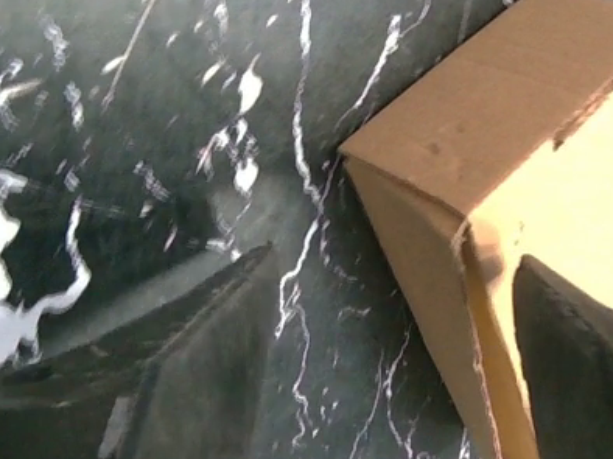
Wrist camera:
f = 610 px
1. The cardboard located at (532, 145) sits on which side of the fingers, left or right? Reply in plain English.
To grasp the cardboard located at (532, 145), the jaws have to slide right.
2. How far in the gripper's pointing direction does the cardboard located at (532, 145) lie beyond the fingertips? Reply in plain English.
Looking down the gripper's axis, the fingertips are behind the cardboard located at (532, 145) by 2.1 cm.
